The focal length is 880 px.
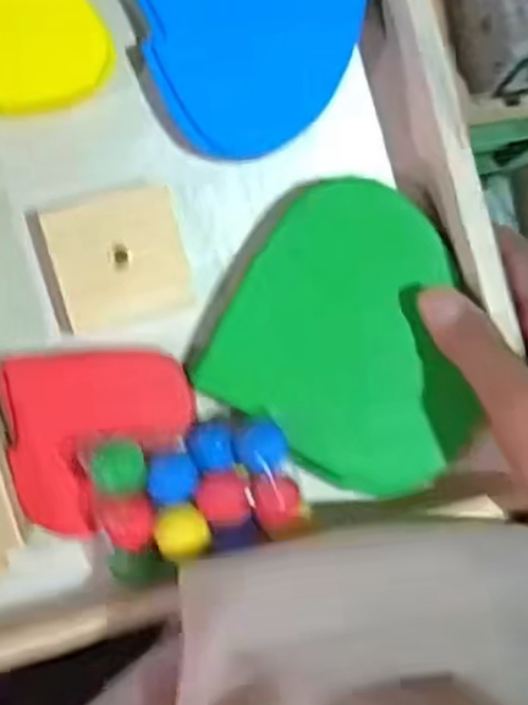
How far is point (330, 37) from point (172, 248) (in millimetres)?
100

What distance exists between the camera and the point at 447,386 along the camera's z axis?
34.8cm

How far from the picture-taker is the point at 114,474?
0.317 metres

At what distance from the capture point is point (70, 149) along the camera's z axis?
34.8 centimetres

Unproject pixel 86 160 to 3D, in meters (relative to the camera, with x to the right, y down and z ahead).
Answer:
(-0.070, -0.075, 0.349)

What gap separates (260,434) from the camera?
1.102 feet

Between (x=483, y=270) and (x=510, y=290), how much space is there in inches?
0.52

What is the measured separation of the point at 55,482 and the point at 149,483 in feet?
0.131

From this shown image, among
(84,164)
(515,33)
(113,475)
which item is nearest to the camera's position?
(113,475)

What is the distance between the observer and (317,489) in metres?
0.355

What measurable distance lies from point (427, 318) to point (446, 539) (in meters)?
0.083

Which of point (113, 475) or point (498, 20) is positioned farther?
point (498, 20)

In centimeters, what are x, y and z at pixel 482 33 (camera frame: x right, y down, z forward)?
(15.8, -23.1, 66.5)

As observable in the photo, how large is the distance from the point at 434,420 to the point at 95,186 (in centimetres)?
16.2

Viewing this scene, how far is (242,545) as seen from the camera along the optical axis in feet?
1.099

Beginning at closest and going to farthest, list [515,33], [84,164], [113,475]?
1. [113,475]
2. [84,164]
3. [515,33]

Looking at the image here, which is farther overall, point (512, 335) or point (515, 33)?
point (515, 33)

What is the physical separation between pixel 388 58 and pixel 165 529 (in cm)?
20.5

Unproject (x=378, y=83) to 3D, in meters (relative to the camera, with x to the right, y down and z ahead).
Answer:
(0.045, -0.107, 0.364)

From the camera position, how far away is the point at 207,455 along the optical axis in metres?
0.330

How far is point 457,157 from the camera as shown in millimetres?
335

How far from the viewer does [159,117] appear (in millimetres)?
352

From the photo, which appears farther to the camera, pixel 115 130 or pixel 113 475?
pixel 115 130
